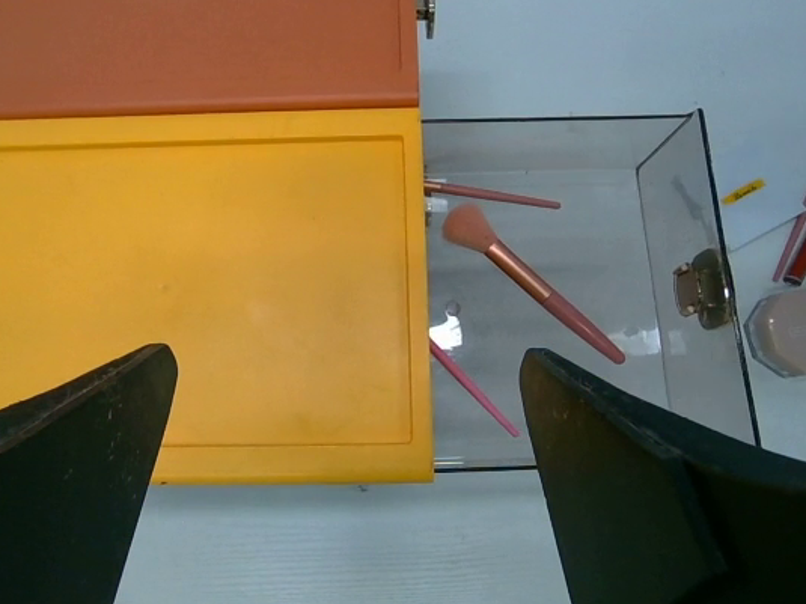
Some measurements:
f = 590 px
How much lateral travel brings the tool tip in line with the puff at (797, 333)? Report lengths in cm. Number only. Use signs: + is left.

-32.6

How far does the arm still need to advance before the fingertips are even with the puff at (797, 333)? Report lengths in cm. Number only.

17.1

